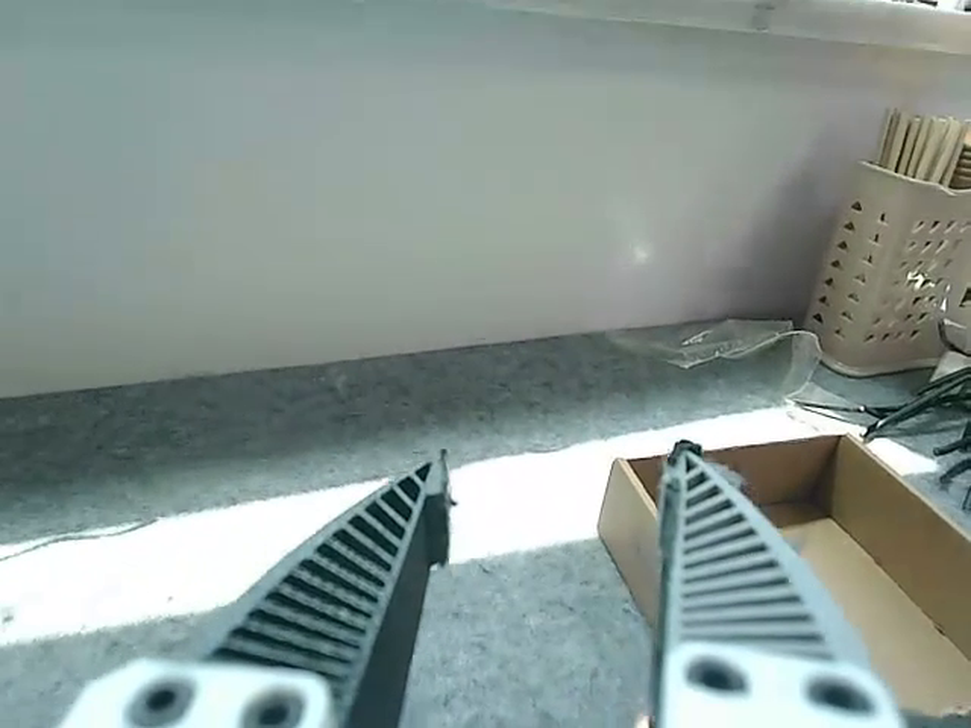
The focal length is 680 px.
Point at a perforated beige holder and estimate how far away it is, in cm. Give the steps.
Pixel: (895, 244)
Edges: (861, 375), (926, 182)
Apparent span = sqrt((926 - 861)^2 + (375 - 182)^2) = 204 px
Actual span ≈ 15.6 cm
Depth = focal length * actual span / apparent span = 680 * 15.6 / 204 = 52.0 cm
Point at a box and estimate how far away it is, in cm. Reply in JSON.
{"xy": [873, 508], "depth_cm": 37.4}
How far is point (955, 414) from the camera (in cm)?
52.5
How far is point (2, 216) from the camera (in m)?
0.378
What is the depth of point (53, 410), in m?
0.420
